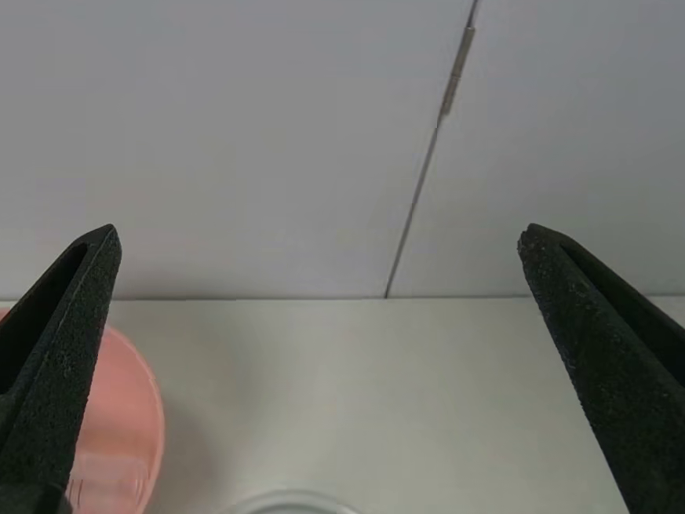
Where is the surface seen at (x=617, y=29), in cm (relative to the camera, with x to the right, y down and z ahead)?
(12.9, -10.8, 25.5)

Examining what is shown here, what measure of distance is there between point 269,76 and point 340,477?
0.721 feet

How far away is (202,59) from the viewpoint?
22.9 centimetres

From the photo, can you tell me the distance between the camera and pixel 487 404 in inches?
13.20

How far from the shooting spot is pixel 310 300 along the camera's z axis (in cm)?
37.3

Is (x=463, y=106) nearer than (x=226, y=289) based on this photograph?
Yes

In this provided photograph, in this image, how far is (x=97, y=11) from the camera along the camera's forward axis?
8.10 inches

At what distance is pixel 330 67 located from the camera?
0.800 feet

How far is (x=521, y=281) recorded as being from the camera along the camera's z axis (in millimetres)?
392

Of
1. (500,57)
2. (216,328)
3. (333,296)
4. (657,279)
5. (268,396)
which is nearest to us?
(500,57)

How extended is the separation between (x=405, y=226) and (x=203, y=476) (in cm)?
19.3

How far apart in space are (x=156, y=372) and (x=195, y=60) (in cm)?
19.4

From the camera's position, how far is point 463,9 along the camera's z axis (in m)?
0.235

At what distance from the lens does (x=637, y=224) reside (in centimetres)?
36.3

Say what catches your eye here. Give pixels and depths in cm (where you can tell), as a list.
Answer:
- bowl (129, 417): 25.2 cm
- beaker (291, 510)

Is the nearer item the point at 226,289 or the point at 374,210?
the point at 374,210

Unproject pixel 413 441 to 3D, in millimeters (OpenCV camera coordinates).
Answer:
(42, 110, 310)

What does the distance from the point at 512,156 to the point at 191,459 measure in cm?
25.4
